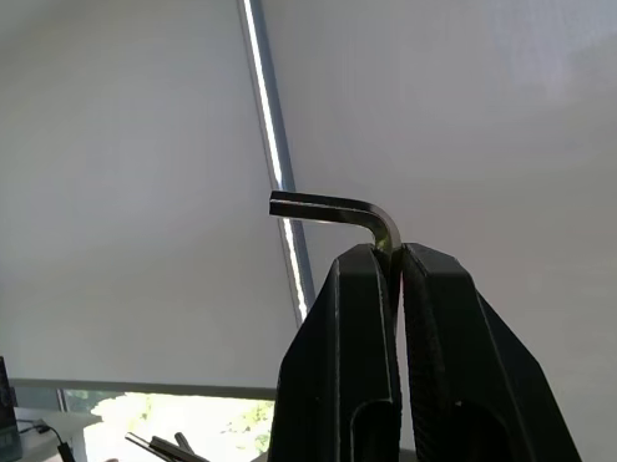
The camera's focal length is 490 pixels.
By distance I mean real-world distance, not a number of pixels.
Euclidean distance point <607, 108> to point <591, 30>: 86 millimeters
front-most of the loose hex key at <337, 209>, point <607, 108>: the loose hex key at <337, 209>
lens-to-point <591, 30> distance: 519 millimeters
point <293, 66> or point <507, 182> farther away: point <293, 66>
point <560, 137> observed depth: 556 millimeters
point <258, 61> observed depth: 775 millimeters
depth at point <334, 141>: 732 millimeters
